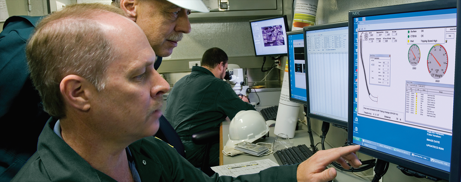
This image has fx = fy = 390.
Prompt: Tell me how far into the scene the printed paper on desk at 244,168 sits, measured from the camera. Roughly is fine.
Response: Around 140 cm.

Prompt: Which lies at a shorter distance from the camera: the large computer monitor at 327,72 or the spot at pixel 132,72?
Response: The spot at pixel 132,72, it seems.

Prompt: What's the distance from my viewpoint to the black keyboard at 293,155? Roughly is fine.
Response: Close to 147 cm.

